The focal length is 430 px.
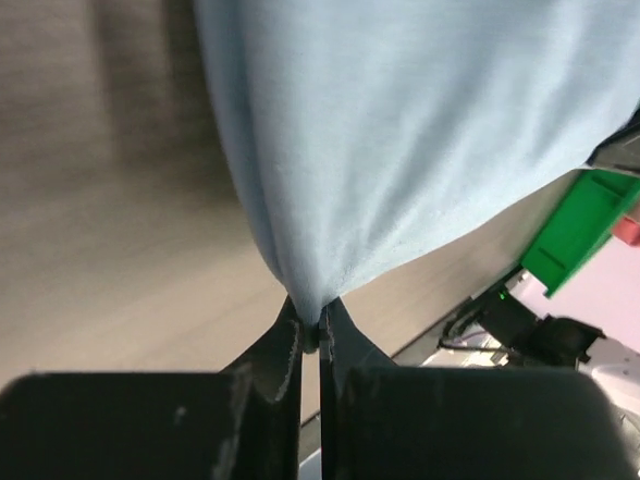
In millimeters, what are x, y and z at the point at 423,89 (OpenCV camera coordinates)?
(38, -54, 154)

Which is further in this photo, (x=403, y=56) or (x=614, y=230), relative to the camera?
(x=614, y=230)

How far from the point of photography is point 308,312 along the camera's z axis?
0.377ft

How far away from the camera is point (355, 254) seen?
0.148m

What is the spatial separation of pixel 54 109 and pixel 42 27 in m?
0.016

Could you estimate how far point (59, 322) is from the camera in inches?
4.91

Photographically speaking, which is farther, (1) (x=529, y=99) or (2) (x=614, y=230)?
(2) (x=614, y=230)

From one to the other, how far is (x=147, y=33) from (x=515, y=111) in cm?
16.3

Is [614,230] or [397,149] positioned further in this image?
[614,230]

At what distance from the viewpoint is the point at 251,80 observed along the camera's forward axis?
10.7cm

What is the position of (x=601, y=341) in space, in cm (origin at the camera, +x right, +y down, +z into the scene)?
(33.8, 12.2, 50.4)

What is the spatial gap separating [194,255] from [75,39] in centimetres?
7.7

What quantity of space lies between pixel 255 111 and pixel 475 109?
0.343 feet

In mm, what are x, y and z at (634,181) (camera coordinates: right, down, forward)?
(329, -62, 440)

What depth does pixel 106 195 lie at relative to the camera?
10.8cm

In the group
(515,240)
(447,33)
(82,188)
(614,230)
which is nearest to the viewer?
(82,188)

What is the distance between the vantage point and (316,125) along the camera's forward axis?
123 millimetres

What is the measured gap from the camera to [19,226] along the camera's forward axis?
0.325 feet

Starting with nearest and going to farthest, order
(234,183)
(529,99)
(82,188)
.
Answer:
(82,188) → (234,183) → (529,99)

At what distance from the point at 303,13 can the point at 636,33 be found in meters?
0.213

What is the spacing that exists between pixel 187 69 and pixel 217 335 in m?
0.121

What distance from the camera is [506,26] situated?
0.553 ft

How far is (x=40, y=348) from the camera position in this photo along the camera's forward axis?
0.126 meters
